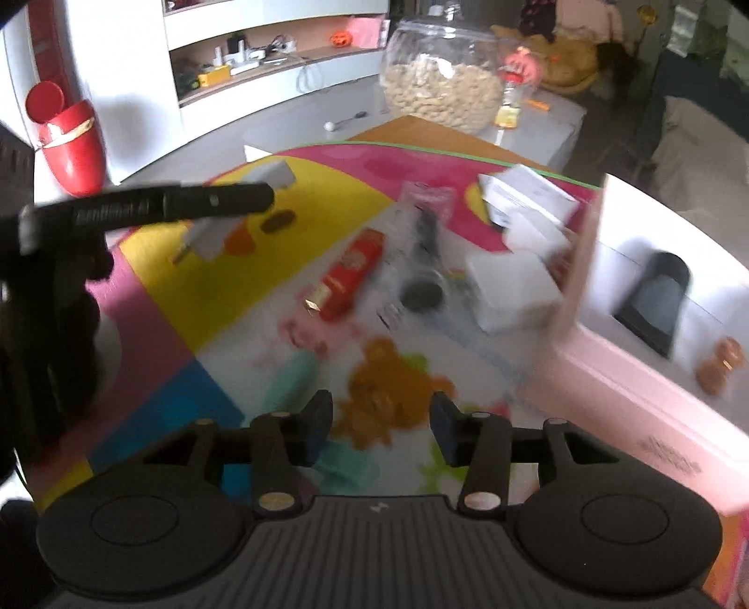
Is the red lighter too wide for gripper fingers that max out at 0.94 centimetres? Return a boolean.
true
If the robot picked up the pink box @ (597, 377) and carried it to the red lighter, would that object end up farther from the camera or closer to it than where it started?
farther
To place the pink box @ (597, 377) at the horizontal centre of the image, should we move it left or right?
left
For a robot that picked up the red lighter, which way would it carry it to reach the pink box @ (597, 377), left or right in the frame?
right
